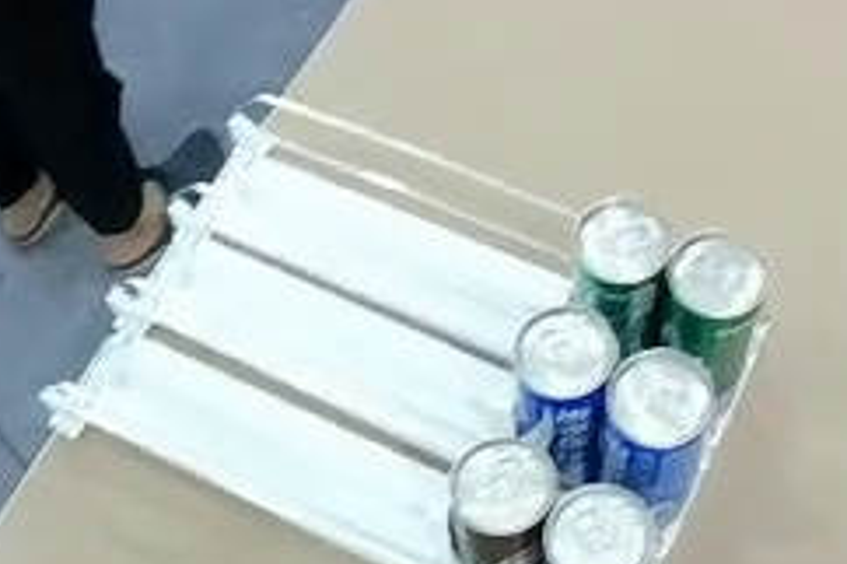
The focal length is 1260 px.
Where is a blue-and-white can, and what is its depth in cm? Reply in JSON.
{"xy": [659, 394], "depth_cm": 59.7}
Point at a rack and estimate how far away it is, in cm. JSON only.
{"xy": [309, 355], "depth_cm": 78.8}
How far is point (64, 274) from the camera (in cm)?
193.8
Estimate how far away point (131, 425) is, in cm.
78.4
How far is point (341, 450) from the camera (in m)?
0.76
